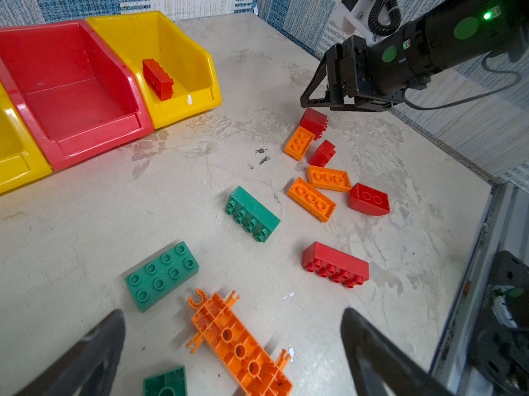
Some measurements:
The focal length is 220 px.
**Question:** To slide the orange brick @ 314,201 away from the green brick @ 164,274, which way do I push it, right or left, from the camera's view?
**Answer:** Right.

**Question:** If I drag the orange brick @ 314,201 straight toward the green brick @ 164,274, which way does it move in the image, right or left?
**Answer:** Left.

